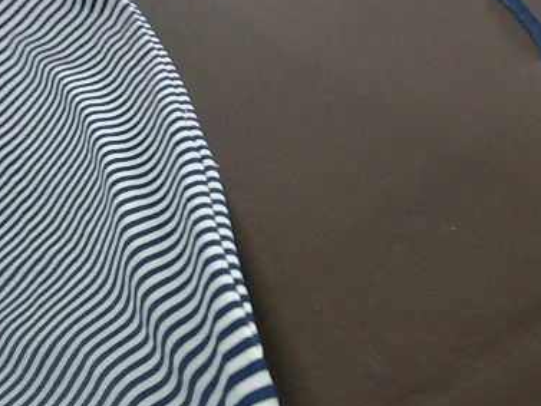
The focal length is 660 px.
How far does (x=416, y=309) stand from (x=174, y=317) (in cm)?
12.2

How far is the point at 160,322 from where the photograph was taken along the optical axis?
26.1 centimetres

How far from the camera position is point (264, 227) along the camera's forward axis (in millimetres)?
327

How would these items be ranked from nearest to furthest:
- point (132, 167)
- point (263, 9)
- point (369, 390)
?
point (132, 167) → point (369, 390) → point (263, 9)

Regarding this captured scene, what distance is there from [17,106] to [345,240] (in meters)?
0.170

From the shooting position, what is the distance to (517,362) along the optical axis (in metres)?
0.314

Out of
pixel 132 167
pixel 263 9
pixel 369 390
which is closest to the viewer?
pixel 132 167

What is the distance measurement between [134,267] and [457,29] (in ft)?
0.637

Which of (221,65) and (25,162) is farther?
(221,65)

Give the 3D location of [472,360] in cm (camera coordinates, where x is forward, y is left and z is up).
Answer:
(31.5, -9.1, -7.1)

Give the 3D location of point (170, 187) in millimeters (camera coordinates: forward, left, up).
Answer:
(273, 42, 7)

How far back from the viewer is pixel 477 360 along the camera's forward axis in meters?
0.315

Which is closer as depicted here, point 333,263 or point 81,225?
point 81,225

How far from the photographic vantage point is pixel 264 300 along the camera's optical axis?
1.060 feet

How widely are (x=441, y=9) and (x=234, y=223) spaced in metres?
0.147

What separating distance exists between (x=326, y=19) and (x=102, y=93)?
120 mm

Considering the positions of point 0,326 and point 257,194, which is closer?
point 0,326

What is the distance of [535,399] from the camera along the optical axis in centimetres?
31.2

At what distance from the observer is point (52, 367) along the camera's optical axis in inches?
10.93

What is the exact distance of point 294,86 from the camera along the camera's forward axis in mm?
333

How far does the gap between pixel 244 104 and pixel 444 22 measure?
4.17 inches

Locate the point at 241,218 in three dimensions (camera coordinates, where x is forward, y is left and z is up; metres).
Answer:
(0.329, 0.014, -0.008)

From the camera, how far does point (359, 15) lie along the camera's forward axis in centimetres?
33.5
